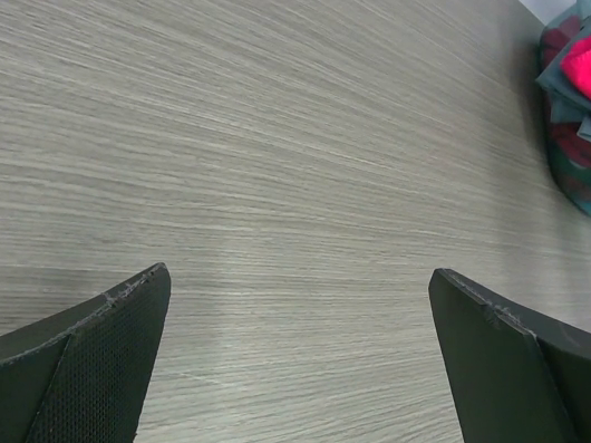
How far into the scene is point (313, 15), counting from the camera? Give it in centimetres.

approx. 35.0 cm

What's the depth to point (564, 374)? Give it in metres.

approx. 0.072 m

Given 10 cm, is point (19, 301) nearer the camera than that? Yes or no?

no

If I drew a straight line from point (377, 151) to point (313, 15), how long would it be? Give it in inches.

approx. 4.7 in

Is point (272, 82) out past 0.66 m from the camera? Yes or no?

no

